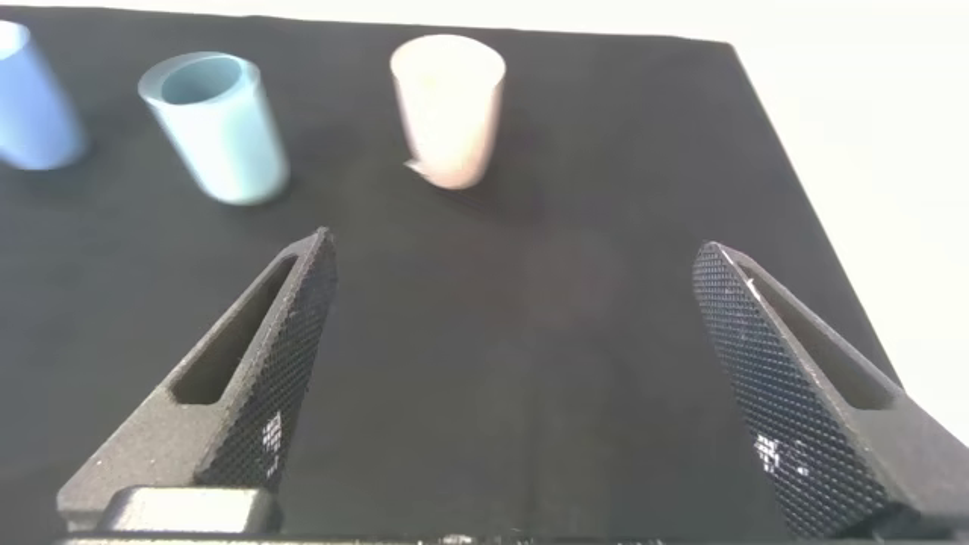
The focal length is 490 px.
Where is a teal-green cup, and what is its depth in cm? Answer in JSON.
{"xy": [217, 127], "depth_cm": 35.0}
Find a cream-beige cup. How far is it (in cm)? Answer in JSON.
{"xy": [447, 111], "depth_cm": 36.2}
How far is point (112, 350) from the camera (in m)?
0.333
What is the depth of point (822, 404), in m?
0.081
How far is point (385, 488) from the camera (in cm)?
28.3
